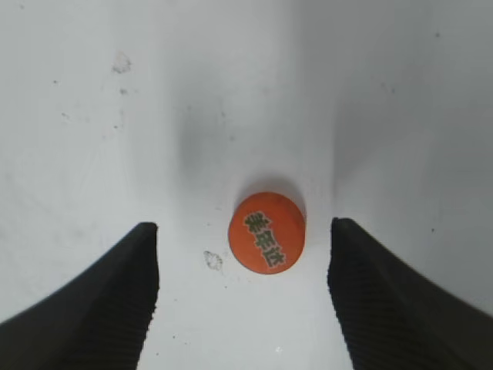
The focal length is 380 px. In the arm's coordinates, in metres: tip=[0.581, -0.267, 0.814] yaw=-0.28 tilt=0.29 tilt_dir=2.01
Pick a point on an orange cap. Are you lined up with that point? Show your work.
Orange cap: at (267, 223)
Going straight down, the gripper lands at: (252, 231)
Error right in the image: about 0.005 m
Error up in the image: about 0.004 m
Image right, in the arm's axes = (cos(yaw), sin(yaw)) = (cos(-0.28), sin(-0.28)) = (0.961, -0.276)
Image up, in the arm's axes = (-sin(yaw), cos(yaw)) = (0.276, 0.961)
Move = error right * image right + error up * image up = 0.005 * (0.961, -0.276) + 0.004 * (0.276, 0.961) = (0.006, 0.002) m
New position = tip + move = (0.581, -0.267) + (0.006, 0.002) = (0.587, -0.265) m
Distance to move = sqrt(0.006^2 + 0.002^2) = 0.006 m
Lined up (within 0.02 m)? 0.006 < 0.02, so yes
